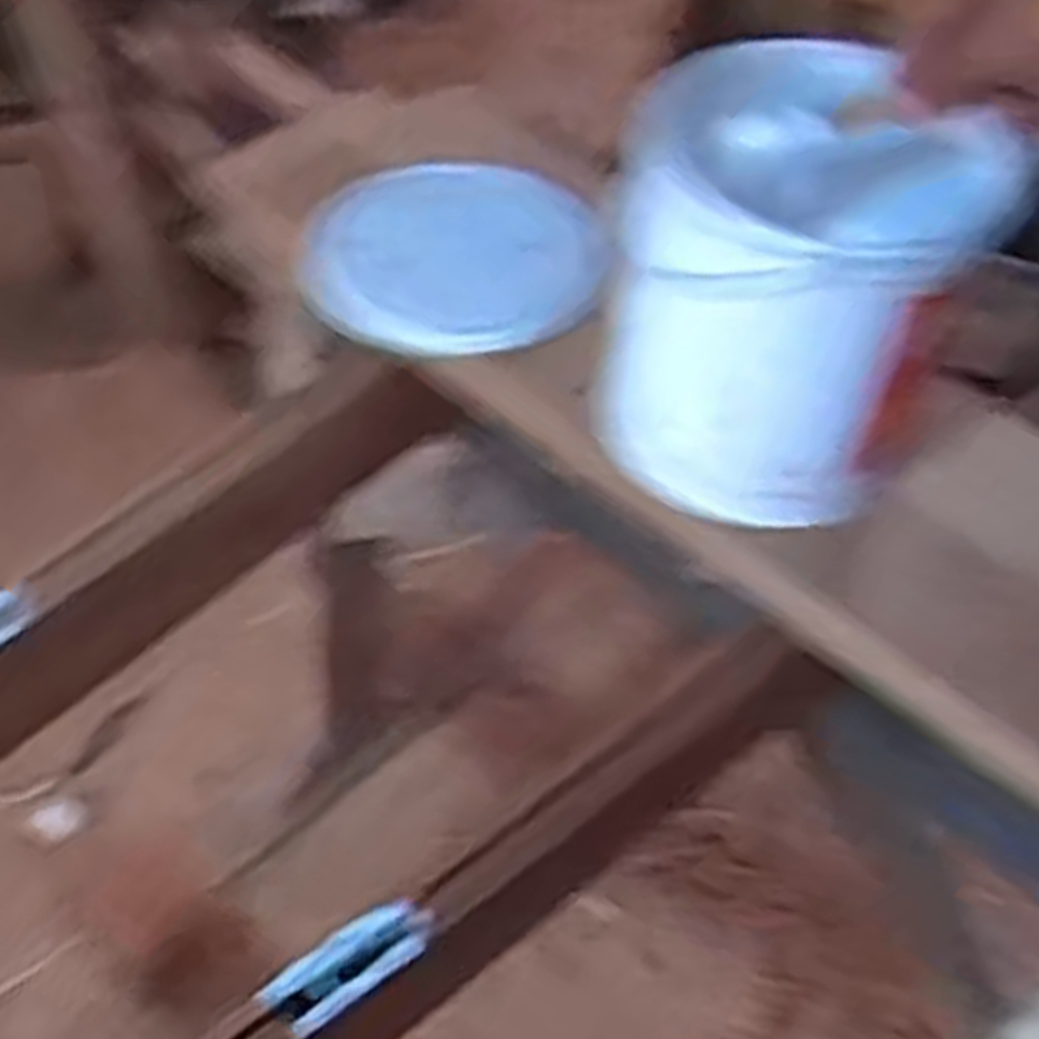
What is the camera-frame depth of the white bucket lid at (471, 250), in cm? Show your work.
Edges: (297, 260), (608, 260)
Real span parallel to the image plane ≈ 19.3 cm
Span in pixels = 608 - 297 = 311 px
Focal length ≈ 1480 px
Depth = focal length · real span / span in pixels = 1480 · 19.3 / 311 = 91.8 cm
